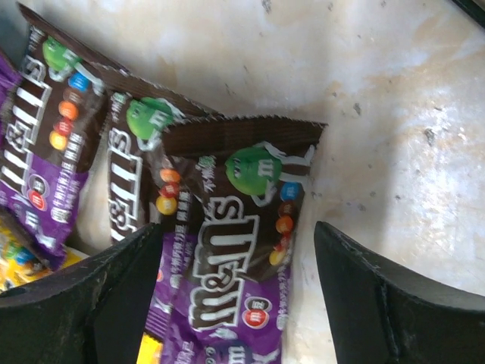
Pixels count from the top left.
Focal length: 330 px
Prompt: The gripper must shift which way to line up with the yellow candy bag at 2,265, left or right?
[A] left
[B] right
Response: [A]

